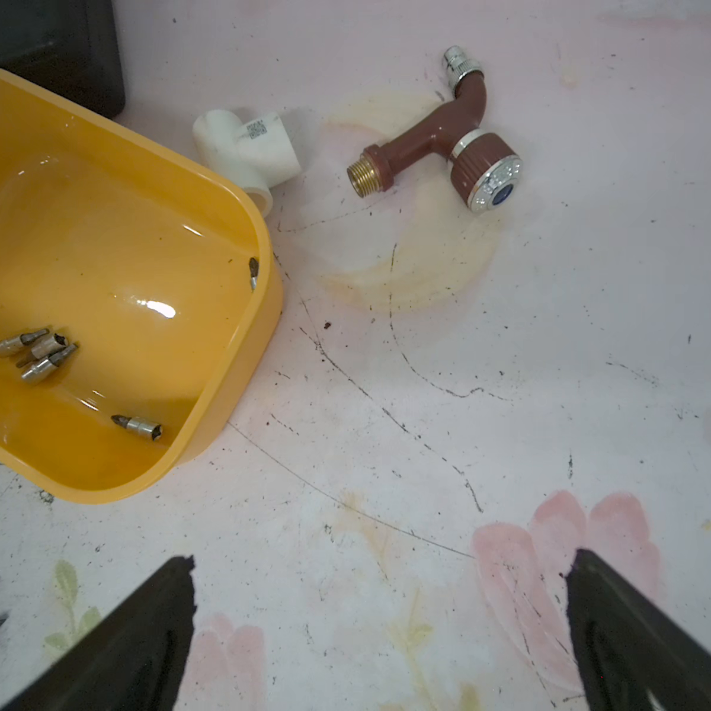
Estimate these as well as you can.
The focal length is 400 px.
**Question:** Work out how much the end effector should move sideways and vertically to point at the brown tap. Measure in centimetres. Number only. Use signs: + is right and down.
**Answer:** 4.2, -8.7

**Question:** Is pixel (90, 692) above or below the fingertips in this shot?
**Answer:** below

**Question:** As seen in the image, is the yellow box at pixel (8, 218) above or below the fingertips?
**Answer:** above

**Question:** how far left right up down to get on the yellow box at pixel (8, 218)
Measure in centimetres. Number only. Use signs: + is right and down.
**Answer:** -26.1, -3.9

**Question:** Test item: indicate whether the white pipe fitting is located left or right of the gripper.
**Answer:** left

